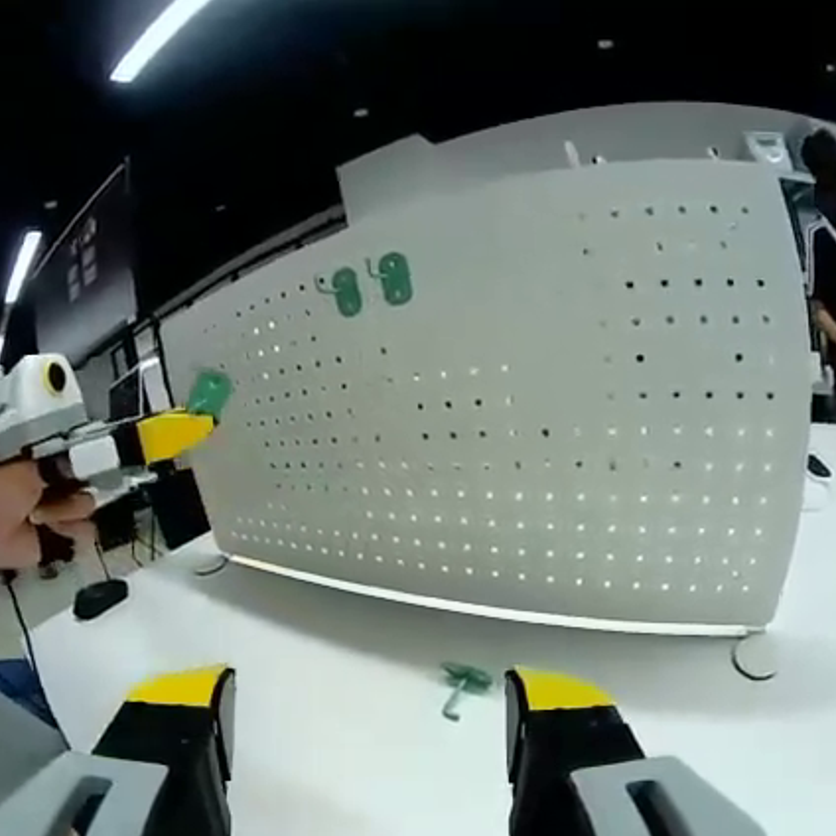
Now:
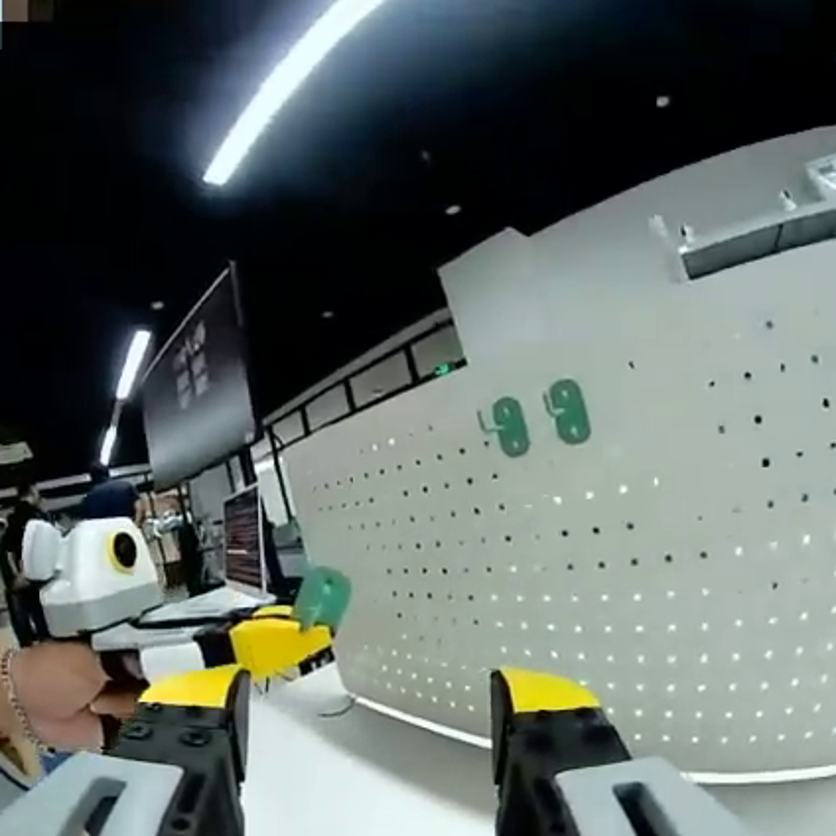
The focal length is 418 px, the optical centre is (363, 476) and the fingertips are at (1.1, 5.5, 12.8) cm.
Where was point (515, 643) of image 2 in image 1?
[378, 505]
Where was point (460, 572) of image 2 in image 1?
[320, 431]
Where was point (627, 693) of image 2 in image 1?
[484, 554]
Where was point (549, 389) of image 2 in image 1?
[377, 257]
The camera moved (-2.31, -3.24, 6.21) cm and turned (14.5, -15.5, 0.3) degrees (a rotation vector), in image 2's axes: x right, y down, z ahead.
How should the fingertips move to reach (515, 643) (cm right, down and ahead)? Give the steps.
Same point in image 1: (378, 505)
Lens distortion: too large to triangulate
Depth by eye ≈ 32.4 cm
Right of the camera ≈ 13.1 cm
Down from the camera ≈ 14.4 cm
Offset = (right, down, depth) - fingertips = (13.1, 14.4, 32.4) - (1.1, 5.5, 12.8) = (12.0, 8.9, 19.6) cm
Would closing now pinch that exact spot? no
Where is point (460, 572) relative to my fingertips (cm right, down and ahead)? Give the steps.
Same point in image 1: (320, 431)
Lens distortion: too large to triangulate
Depth by eye ≈ 36.2 cm
Right of the camera ≈ 8.7 cm
Down from the camera ≈ 8.6 cm
Offset = (right, down, depth) - fingertips = (8.7, 8.6, 36.2) - (1.1, 5.5, 12.8) = (7.6, 3.1, 23.4) cm
Would closing now pinch that exact spot? no
